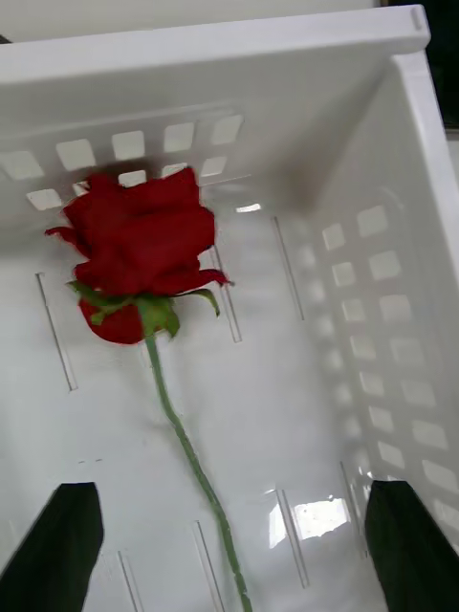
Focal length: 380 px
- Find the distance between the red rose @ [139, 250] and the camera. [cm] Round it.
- 18 centimetres
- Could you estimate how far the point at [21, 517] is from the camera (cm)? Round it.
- 22 centimetres
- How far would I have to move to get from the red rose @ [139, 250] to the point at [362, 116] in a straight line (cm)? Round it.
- 13 centimetres
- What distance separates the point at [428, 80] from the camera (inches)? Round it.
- 7 inches
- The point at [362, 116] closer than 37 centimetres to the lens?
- yes
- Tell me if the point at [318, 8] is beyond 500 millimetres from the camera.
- no
